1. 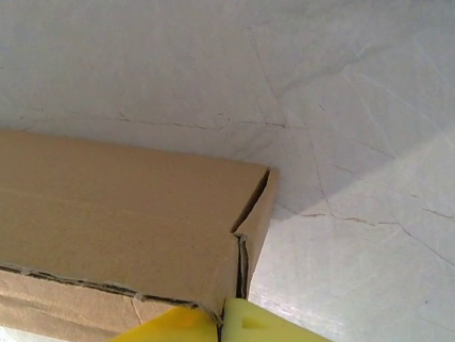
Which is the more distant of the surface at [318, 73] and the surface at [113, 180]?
the surface at [318, 73]

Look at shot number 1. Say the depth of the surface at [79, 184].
~168 millimetres

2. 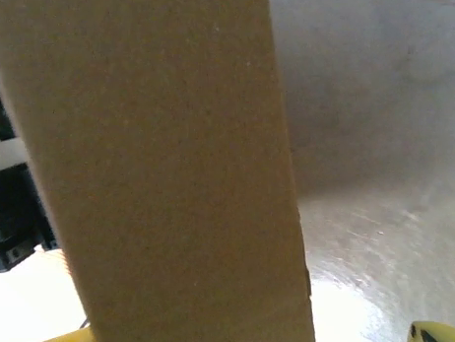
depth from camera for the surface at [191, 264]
~64 millimetres

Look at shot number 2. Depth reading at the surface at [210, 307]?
~67 millimetres

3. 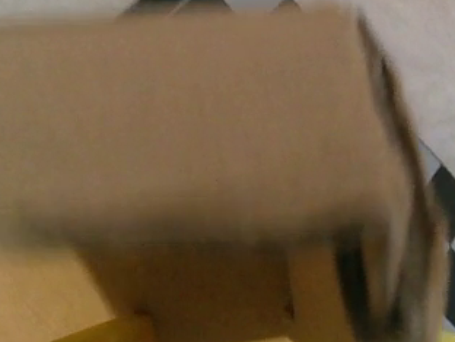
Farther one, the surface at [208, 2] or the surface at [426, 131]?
the surface at [426, 131]

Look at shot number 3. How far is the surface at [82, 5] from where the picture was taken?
~372 millimetres

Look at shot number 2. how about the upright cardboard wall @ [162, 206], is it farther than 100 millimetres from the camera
no

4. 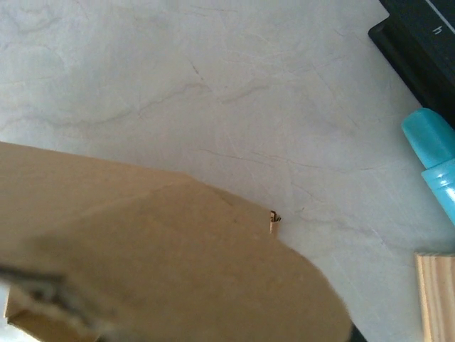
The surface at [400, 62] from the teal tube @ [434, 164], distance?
~76 millimetres

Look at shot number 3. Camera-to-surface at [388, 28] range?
~454 millimetres

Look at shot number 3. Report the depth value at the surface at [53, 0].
~366 millimetres

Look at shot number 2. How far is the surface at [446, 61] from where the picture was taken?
~87 millimetres

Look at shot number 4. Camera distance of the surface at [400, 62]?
~194 millimetres

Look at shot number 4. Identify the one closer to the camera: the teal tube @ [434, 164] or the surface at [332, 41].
the teal tube @ [434, 164]

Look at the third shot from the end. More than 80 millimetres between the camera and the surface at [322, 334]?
yes

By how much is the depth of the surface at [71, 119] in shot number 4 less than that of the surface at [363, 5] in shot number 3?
155 millimetres

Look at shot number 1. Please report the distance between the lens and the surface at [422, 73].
~219 millimetres

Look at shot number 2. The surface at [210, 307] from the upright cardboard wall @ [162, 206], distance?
~21 millimetres

